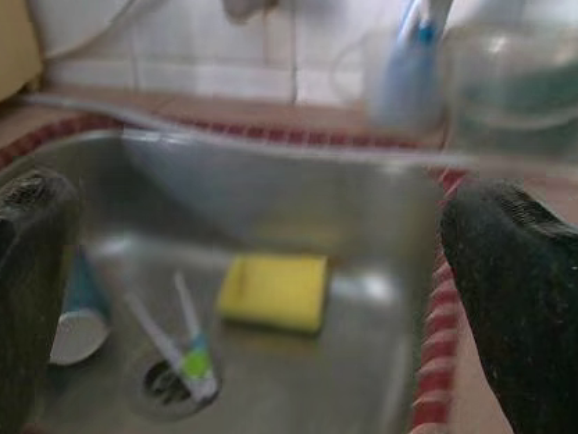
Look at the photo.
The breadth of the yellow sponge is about 93mm.
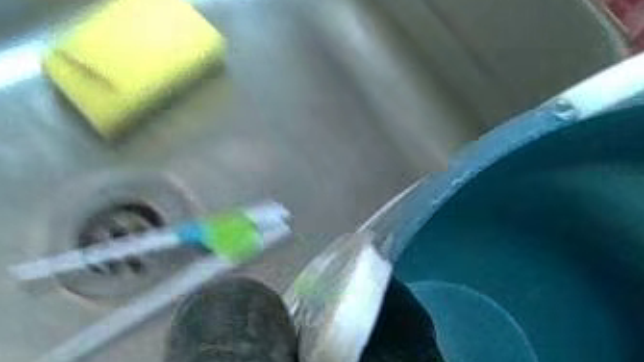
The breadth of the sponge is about 91mm.
